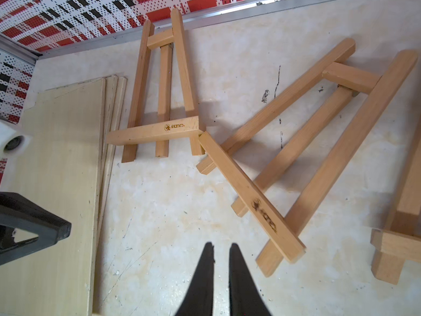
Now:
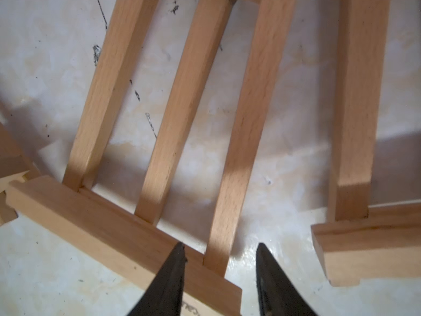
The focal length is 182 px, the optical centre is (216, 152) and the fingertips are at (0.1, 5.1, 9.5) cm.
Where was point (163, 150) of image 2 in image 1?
[288, 153]
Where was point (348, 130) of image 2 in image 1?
[410, 181]
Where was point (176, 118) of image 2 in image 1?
[301, 139]
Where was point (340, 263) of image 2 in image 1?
[392, 242]
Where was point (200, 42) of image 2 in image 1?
[328, 108]
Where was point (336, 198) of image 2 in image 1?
[393, 218]
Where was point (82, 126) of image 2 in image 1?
[250, 124]
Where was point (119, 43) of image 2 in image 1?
[288, 94]
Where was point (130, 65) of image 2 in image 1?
[286, 106]
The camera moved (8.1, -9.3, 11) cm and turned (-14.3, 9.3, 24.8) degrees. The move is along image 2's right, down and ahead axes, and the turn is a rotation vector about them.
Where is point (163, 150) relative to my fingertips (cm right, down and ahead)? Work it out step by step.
Same point in image 1: (288, 153)
Lens distortion: small
Without the rotation = (288, 153) rotated by (14.3, -9.3, -24.8) degrees = (243, 84)
Parallax in x = 243 - 163 = 80 px
Pixels from centre = 243 - 216 = 27 px
Depth = (focal length · move right - pixels from centre · move ahead) / parallax = (182 · 8.1 - 27 · 11) / 80 = (1474.2 - 297) / 80 = 1177.2 / 80 = 14.7 cm
Right of the camera = (x - centre x) · depth / focal length = (163 - 216) · 14.7 / 182 = -4.3 cm
Down from the camera = (y - centre y) · depth / focal length = (150 - 152) · 14.7 / 182 = -0.2 cm
From the fingertips = (right, down, depth) - fingertips = (-4.3, -0.2, 14.7) - (0.1, 5.1, 9.5) = (-4.4, -5.3, 5.2) cm
Would closing now pinch that exact spot? no
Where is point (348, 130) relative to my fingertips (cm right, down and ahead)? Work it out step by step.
Same point in image 1: (410, 181)
Lens distortion: small
Without the rotation = (410, 181) rotated by (14.3, -9.3, -24.8) degrees = (349, 66)
Parallax in y = 66 - 130 = -64 px
Pixels from centre = 66 - 152 = -86 px
Depth = (focal length · move down - pixels from centre · move ahead) / parallax = (182 · (-9.3) - (-86) · 11) / (-64) = (-1692.6 - (-946)) / (-64) = -746.6 / (-64) = 11.7 cm
Right of the camera = (x - centre x) · depth / focal length = (348 - 216) · 11.7 / 182 = 8.5 cm
Down from the camera = (y - centre y) · depth / focal length = (130 - 152) · 11.7 / 182 = -1.4 cm
From the fingertips = (right, down, depth) - fingertips = (8.5, -1.4, 11.7) - (0.1, 5.1, 9.5) = (8.4, -6.5, 2.2) cm
Would closing now pinch that exact spot? no
